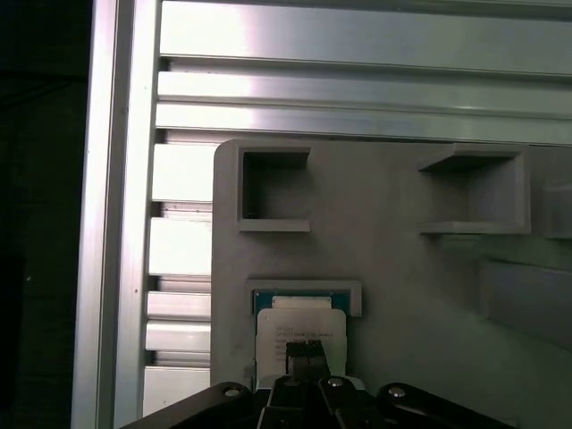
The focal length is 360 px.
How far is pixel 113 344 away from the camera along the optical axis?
0.623 ft

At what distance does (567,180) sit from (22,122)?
125.5 centimetres

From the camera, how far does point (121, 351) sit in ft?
0.617

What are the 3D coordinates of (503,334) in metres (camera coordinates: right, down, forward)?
(0.116, 0.061, 0.185)

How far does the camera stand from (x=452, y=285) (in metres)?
0.185

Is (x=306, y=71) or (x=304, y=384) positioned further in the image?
(x=306, y=71)

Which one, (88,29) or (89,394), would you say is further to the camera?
(88,29)

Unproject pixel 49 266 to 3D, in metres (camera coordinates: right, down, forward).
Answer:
(-0.673, 0.139, 1.007)

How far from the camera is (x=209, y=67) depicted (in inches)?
7.68

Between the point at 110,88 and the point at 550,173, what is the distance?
239 millimetres

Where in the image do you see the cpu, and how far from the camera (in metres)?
(299, 321), 0.167 metres

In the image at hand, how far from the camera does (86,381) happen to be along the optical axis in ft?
0.611

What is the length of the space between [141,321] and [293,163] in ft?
0.382

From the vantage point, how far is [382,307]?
0.183m

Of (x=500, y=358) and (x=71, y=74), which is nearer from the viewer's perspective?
(x=500, y=358)

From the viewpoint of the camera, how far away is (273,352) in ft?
0.532

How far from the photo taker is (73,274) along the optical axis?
100.7cm

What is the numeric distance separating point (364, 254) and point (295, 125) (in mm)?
78
